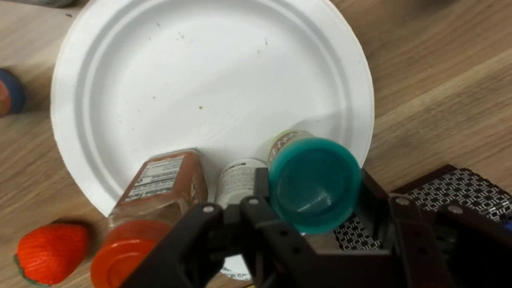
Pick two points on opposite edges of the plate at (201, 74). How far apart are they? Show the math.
Real size ≈ 21.0 cm
Edge pixels: (51, 114), (368, 68)
Size in the image = √((368 - 51)² + (114 - 68)²) = 320 px
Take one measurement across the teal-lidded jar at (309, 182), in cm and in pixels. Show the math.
Real size ≈ 4.8 cm
Edge pixels: (269, 174), (358, 192)
Size in the image = √((358 - 269)² + (192 - 174)²) = 91 px
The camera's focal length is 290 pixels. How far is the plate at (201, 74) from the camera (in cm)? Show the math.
Depth = focal length · real size / size in the image = 290 · 21.0 / 320 = 19.0 cm
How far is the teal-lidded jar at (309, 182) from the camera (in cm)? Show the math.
Depth = focal length · real size / size in the image = 290 · 4.8 / 91 = 15.3 cm
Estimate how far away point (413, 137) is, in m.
0.24
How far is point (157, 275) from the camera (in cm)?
8.4
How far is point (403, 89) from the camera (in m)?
0.22
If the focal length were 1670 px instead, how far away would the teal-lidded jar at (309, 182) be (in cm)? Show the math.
Depth = focal length · real size / size in the image = 1670 · 4.8 / 91 = 88.1 cm
